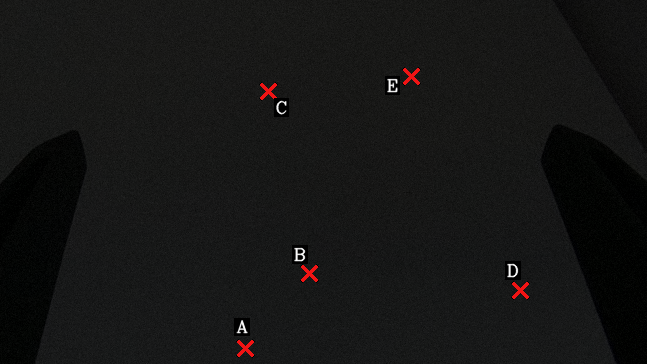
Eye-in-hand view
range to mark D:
39.7 centimetres.
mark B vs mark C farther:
Mark C.
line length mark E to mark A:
31.9 centimetres.
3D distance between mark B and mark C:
20.3 centimetres.
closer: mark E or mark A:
Mark A.
